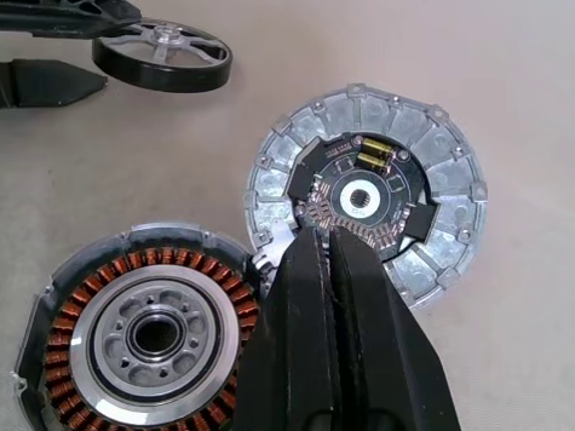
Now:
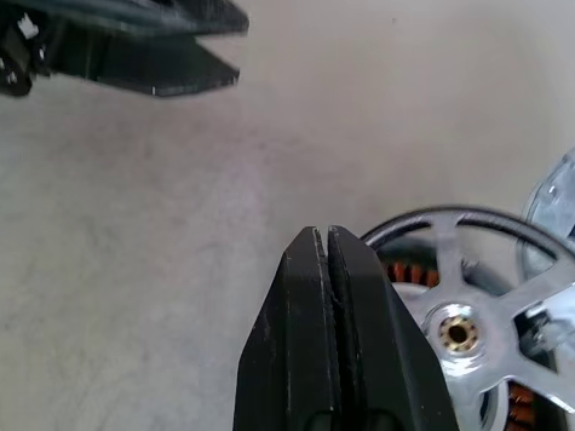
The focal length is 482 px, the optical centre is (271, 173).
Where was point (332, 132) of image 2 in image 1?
[116, 146]
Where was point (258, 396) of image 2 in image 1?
on the gripper
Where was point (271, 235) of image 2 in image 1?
[52, 249]
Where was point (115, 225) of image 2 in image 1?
out of view
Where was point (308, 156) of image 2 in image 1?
[92, 172]
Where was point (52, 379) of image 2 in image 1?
out of view
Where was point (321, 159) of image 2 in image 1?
[104, 172]
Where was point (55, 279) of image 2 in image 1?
out of view
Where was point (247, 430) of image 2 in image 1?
on the gripper
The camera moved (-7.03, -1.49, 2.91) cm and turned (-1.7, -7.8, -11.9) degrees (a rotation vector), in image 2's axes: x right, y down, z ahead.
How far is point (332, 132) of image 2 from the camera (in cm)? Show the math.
Same point in image 1: (116, 146)
Lens distortion: small
With the camera's turn undone = (116, 146) rotated by (1.7, 7.8, 11.9) degrees = (195, 109)
Disparity in x = 195 − 332 = -137 px
Pixels from centre = 195 − 271 = -76 px
Depth = (focal length × move right − pixels from centre × move ahead) ÷ disparity = (482 × (-7.03) − (-76) × 2.91) ÷ (-137) = (-3388.46 − (-221.16)) ÷ (-137) = -3167.3 ÷ (-137) = 23.1 cm
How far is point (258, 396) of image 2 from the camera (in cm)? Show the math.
Same point in image 1: it moves with the camera, so can't triangulate
Estimated depth ≈ 6.3 cm
